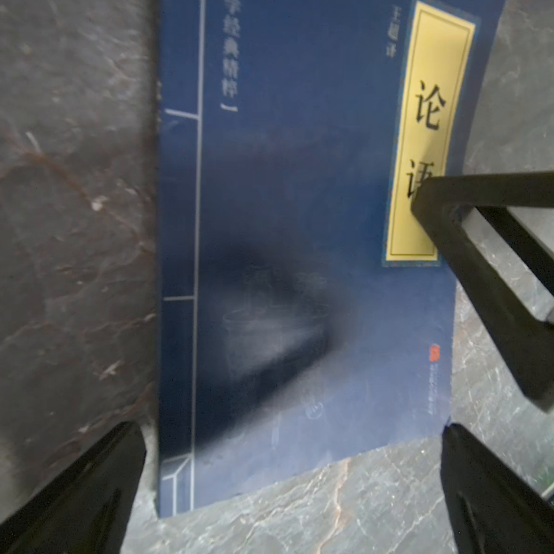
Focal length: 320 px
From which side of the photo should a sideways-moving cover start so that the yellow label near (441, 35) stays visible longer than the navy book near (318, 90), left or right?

left

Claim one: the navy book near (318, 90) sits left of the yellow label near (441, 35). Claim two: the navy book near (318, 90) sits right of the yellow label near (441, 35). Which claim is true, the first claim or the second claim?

the first claim

